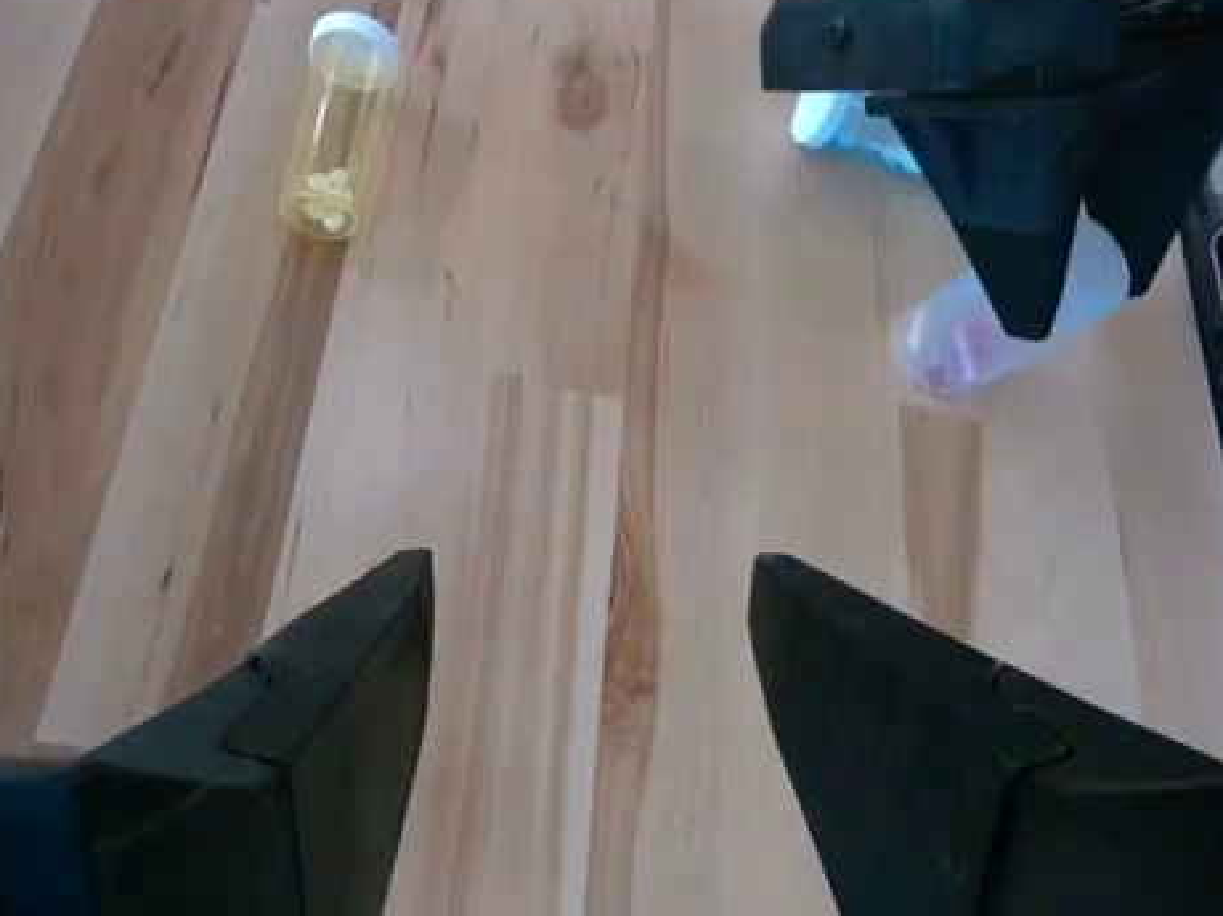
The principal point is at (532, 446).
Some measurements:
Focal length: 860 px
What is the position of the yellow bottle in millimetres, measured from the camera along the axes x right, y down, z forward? [-59, -72, 248]
